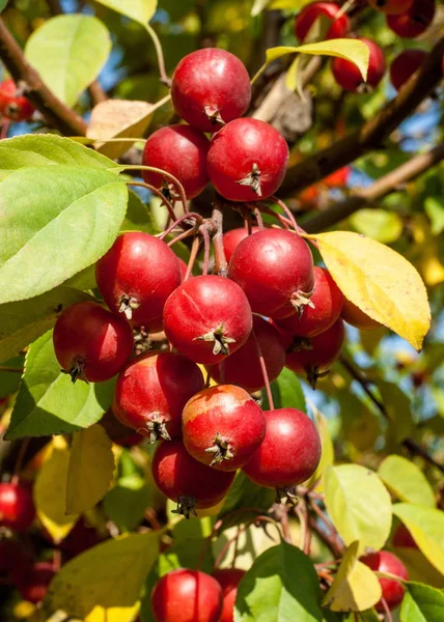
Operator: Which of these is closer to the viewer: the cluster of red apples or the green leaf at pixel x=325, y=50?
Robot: the cluster of red apples
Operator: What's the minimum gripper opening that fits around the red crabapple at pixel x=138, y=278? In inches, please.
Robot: about 1.0 inches
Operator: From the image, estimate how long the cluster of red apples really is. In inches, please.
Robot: about 5.6 inches
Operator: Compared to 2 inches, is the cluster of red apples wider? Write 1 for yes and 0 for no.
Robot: 1
